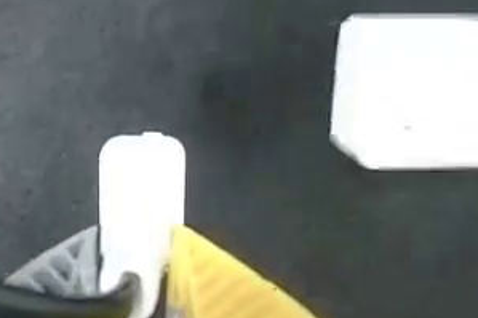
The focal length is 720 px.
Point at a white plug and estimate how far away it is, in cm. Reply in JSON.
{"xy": [435, 90], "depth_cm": 14.1}
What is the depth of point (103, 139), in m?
0.168
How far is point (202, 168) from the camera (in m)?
0.172
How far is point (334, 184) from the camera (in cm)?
17.5
